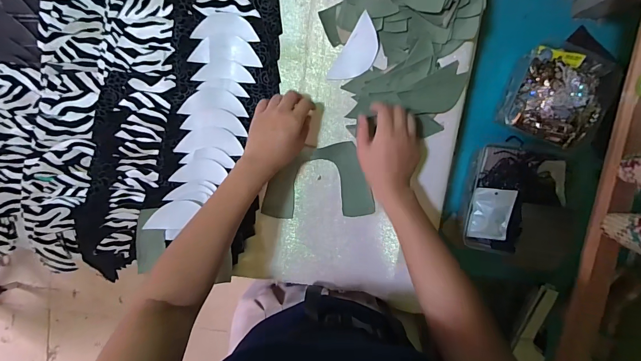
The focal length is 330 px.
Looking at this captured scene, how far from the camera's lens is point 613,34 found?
644 mm

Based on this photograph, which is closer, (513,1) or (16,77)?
(16,77)

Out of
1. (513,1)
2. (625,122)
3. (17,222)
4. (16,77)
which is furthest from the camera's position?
(513,1)

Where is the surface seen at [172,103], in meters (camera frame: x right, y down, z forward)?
(-0.223, -0.117, 0.505)

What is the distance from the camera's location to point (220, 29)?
489mm

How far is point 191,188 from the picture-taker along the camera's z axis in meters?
0.529

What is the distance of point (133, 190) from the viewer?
525 millimetres

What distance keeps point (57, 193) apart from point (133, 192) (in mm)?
116

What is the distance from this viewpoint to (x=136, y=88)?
0.502 metres

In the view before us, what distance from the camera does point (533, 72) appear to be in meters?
0.571

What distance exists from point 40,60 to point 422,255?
1.985 feet

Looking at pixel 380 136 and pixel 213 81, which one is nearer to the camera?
pixel 380 136

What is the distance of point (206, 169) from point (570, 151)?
0.650m

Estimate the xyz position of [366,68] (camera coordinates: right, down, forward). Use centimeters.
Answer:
(6.9, -16.9, 50.5)

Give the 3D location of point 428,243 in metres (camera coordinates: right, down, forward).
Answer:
(0.129, 0.075, 0.399)

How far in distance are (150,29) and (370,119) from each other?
1.134ft

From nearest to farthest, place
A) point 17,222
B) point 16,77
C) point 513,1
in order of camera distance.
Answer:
1. point 16,77
2. point 17,222
3. point 513,1

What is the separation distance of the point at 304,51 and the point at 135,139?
0.963ft

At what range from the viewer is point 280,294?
0.601 metres

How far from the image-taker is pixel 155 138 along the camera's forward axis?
51.9cm

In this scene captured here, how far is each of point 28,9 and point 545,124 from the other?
83.6 centimetres

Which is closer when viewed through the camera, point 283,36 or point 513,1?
point 283,36

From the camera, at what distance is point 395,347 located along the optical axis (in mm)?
455
